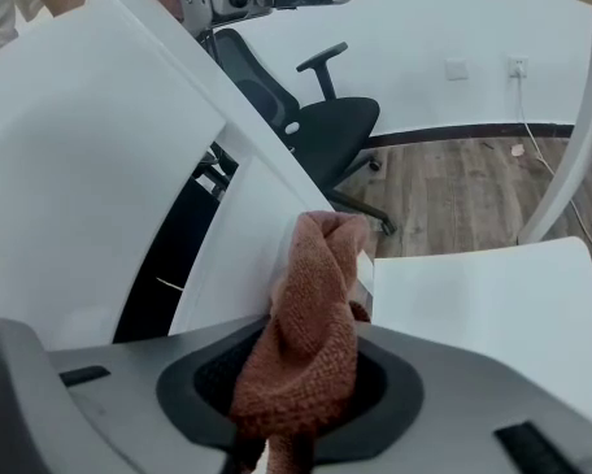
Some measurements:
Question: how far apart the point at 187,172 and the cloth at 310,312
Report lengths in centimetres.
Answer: Close to 8.6 centimetres.

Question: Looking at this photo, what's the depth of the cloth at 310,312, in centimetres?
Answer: The cloth at 310,312 sits about 8.8 centimetres away.

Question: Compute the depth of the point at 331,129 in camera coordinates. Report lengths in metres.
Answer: Around 0.568 metres.

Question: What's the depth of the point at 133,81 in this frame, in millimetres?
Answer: It's roughly 56 millimetres from the lens.

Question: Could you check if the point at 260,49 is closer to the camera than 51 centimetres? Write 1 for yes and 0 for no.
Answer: 0

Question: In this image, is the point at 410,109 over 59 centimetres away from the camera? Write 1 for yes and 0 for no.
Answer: 1

